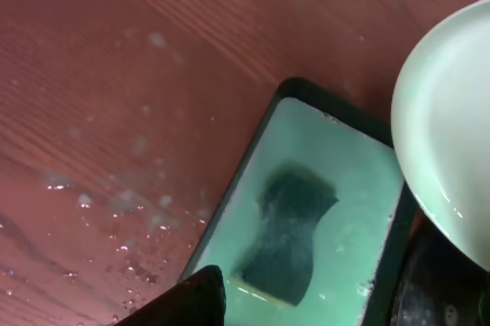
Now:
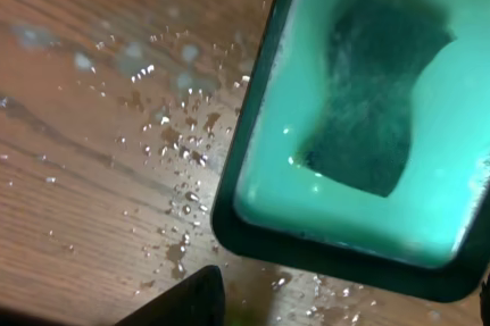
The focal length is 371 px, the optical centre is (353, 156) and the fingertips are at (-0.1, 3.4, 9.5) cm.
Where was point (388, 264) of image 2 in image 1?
out of view
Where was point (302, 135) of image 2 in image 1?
[238, 259]
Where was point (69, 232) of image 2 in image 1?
out of view
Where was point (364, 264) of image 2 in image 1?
out of view
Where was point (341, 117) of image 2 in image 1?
[267, 246]
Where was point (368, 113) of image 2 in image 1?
[286, 241]
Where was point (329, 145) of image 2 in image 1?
[257, 264]
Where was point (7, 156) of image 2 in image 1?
out of view
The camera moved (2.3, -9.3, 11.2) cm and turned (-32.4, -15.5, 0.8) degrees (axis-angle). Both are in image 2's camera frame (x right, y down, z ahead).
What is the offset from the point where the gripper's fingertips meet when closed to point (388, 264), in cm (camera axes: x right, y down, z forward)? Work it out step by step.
Same point in image 1: out of view, so can't triangulate
Depth by eye ≈ 27.9 cm
Right of the camera = (x - centre x) × depth / focal length = (388 - 353) × 27.9 / 371 = 2.6 cm
Down from the camera = (y - centre y) × depth / focal length = (264 - 156) × 27.9 / 371 = 8.1 cm
From the fingertips = (right, down, depth) - fingertips = (2.6, 8.1, 27.9) - (-0.1, 3.4, 9.5) = (2.7, 4.7, 18.4) cm
Between the fingers? no
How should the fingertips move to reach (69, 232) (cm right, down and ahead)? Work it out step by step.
Same point in image 1: out of view, so can't triangulate
Depth by eye ≈ 25.2 cm
Right of the camera ≈ -19.6 cm
Down from the camera ≈ 5.3 cm
From the fingertips = (right, down, depth) - fingertips = (-19.6, 5.3, 25.2) - (-0.1, 3.4, 9.5) = (-19.5, 1.9, 15.7) cm
Between the fingers? no
